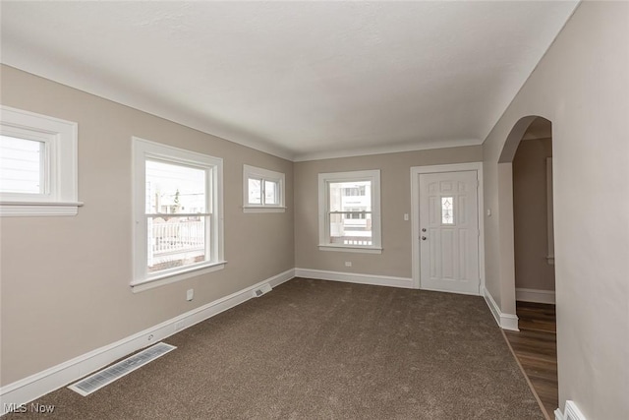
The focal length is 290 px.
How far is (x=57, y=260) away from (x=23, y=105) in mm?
1127

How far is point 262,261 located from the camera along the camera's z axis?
4652 millimetres

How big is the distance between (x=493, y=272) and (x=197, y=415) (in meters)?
3.55

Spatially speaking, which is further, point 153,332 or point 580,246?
point 153,332

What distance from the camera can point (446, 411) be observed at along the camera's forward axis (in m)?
1.88

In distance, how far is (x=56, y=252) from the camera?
7.08ft

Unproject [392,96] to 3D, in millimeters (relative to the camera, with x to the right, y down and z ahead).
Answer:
(760, -1100, 2773)

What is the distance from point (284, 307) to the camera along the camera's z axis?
152 inches

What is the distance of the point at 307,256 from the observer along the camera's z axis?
18.2 ft

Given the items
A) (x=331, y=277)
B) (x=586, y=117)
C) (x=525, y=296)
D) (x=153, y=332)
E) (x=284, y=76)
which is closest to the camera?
(x=586, y=117)

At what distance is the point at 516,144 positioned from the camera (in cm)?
290

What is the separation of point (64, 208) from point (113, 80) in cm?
110

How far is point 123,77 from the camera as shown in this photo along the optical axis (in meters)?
2.31

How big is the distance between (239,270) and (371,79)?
3038 mm

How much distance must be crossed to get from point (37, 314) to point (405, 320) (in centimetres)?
342

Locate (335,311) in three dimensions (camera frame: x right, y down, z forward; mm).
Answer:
(276, 1323, 3725)

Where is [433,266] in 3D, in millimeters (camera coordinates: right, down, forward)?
(1957, 918, 4672)

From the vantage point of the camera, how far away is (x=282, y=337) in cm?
297

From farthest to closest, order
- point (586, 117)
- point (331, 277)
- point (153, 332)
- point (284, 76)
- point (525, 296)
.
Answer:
1. point (331, 277)
2. point (525, 296)
3. point (153, 332)
4. point (284, 76)
5. point (586, 117)

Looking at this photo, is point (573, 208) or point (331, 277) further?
point (331, 277)

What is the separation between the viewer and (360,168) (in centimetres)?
512

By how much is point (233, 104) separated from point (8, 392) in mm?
2795

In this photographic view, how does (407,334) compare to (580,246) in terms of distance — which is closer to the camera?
(580,246)
